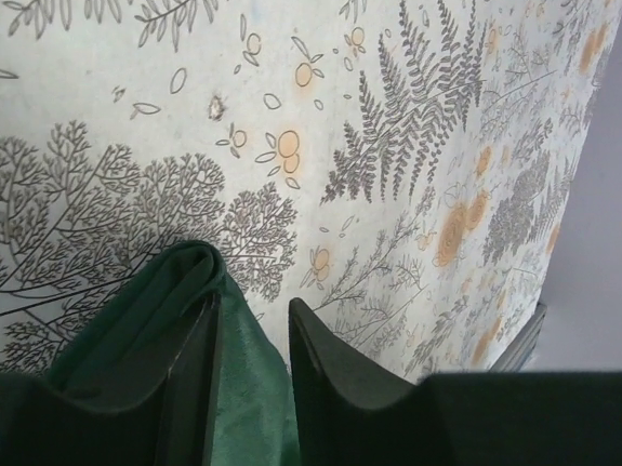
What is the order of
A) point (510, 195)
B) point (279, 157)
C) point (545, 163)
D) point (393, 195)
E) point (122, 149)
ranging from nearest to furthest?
point (122, 149) < point (279, 157) < point (393, 195) < point (510, 195) < point (545, 163)

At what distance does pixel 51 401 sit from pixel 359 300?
8.48 inches

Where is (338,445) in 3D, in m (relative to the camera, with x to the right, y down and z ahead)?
(0.004, 0.031, 0.067)

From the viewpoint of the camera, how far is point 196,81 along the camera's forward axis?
0.421ft

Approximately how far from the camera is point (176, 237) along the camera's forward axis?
13.8 cm

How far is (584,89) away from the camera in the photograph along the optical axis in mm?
515

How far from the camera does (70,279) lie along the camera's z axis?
113 mm

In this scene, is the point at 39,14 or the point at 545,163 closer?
the point at 39,14

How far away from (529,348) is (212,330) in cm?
73.5

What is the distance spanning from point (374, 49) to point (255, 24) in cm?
6.9

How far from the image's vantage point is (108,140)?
112 mm

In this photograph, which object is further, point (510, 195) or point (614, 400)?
point (510, 195)

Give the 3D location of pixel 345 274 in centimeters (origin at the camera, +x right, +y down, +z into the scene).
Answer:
(1.6, 2.0, 22.7)

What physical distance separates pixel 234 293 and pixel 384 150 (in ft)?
0.34

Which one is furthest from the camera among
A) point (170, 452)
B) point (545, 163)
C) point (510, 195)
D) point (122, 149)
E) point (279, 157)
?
point (545, 163)

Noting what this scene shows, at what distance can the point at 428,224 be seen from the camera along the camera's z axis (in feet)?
0.96

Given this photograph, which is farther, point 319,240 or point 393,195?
point 393,195

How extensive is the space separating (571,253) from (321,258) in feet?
2.06

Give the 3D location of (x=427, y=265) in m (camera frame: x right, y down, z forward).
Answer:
(0.074, 0.021, 0.309)

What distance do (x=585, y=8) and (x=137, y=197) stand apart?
44.6 centimetres

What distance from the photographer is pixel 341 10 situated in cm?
16.9

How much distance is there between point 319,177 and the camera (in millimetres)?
188

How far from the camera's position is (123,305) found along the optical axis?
0.414 ft
